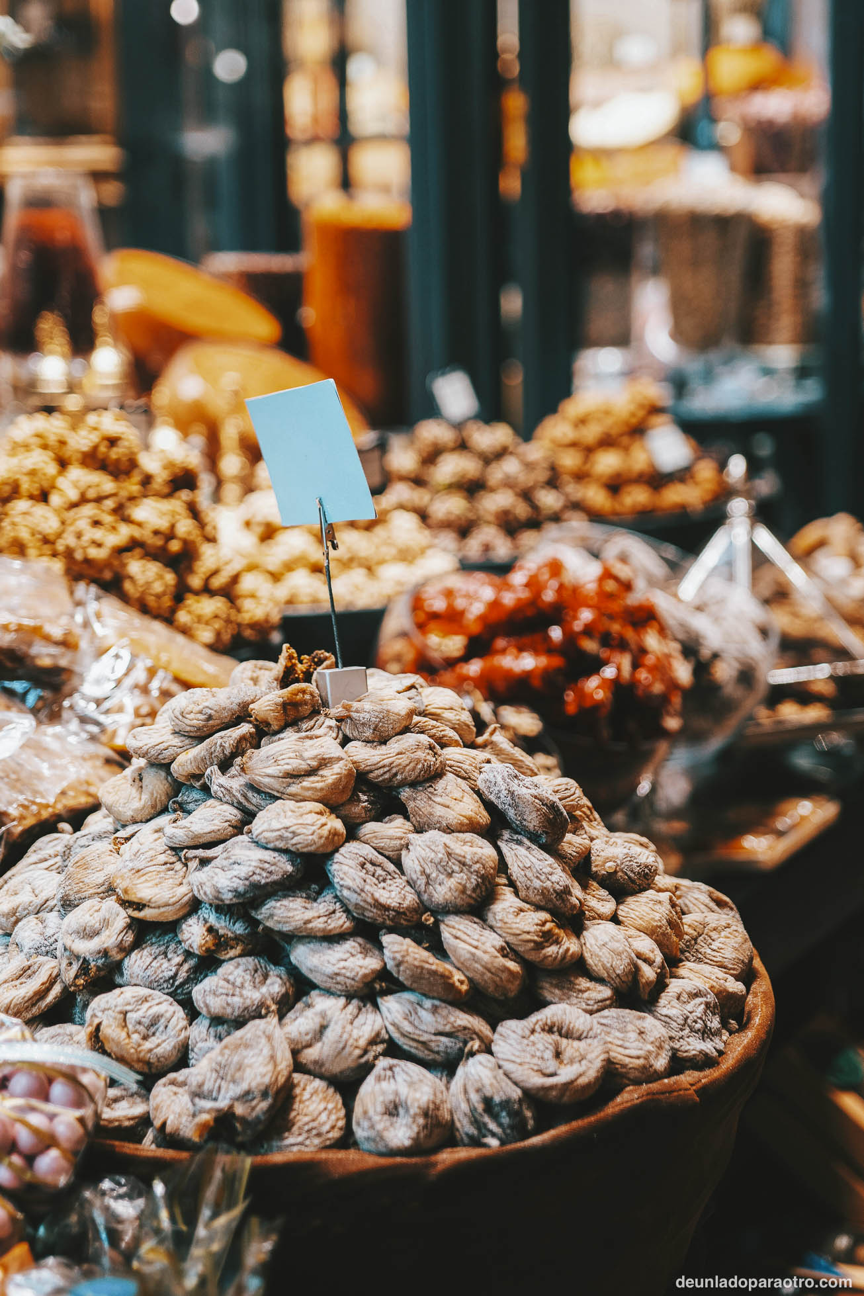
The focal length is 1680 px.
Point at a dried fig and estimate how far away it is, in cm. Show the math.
Pixel: (243, 1080)
Opposite edges: (214, 1129), (277, 1021)
Size in the image = sqrt((277 - 214)**2 + (1129 - 1021)**2) = 125 px
Physical size ~ 4.2 cm
Depth = focal length * physical size / size in the image = 1680 * 4.2 / 125 = 56.4 cm
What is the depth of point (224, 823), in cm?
60.9
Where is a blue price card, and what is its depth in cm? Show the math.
Pixel: (311, 454)
Opposite edges: (282, 391), (341, 521)
Size in the image = sqrt((341 - 282)**2 + (521 - 391)**2) = 143 px
Physical size ~ 5.7 cm
Depth = focal length * physical size / size in the image = 1680 * 5.7 / 143 = 67.0 cm
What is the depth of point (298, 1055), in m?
0.579
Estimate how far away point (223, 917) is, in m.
0.595
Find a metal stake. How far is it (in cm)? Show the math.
Pixel: (327, 548)
Opposite edges: (319, 495), (339, 669)
Size in the image = sqrt((339 - 319)**2 + (669 - 495)**2) = 175 px
Physical size ~ 7.1 cm
Depth = focal length * physical size / size in the image = 1680 * 7.1 / 175 = 68.2 cm
